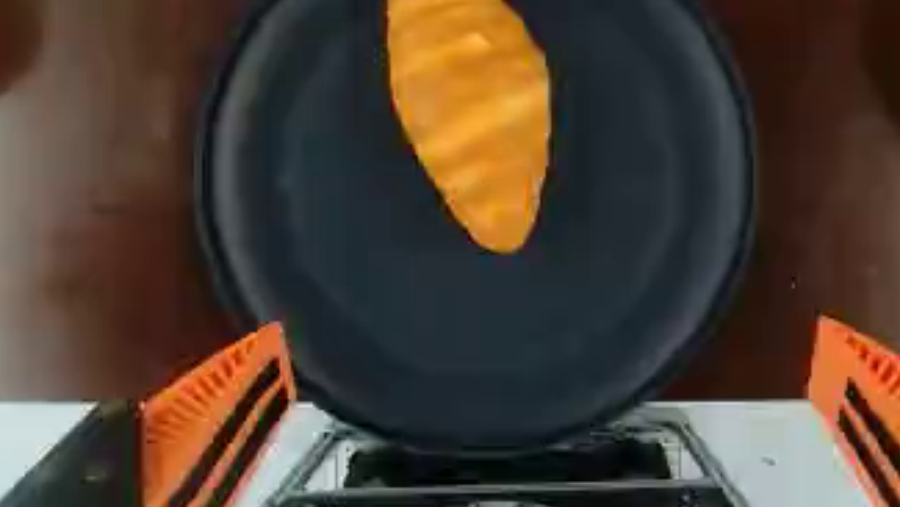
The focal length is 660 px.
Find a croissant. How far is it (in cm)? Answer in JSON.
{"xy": [466, 95], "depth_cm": 27.5}
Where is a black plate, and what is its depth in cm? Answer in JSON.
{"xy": [652, 209], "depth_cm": 32.2}
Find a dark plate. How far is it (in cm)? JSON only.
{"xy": [317, 181], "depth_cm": 31.4}
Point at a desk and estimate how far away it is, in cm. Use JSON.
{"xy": [54, 264], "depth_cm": 31.4}
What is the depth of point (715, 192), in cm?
31.7
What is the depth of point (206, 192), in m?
0.302
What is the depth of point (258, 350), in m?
0.165
